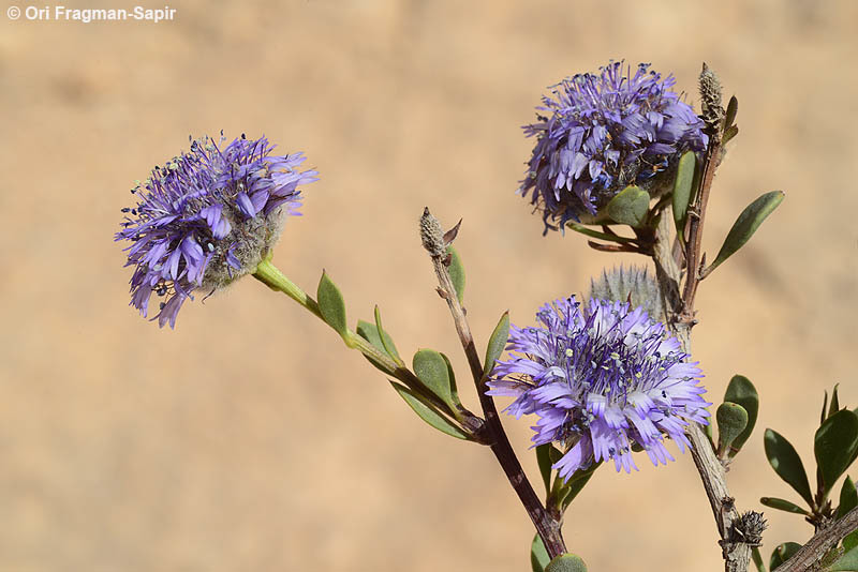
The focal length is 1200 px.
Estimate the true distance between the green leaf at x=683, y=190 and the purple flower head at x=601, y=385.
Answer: around 23 millimeters
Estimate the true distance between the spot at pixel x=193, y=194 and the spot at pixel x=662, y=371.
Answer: around 48 millimeters
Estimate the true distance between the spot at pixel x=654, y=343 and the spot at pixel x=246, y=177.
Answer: around 43 millimeters
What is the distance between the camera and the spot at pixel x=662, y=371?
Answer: around 111 millimeters
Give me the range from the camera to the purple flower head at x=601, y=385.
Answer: around 108 millimeters
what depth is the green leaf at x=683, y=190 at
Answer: around 119 millimeters
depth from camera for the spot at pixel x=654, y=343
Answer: around 112 millimeters
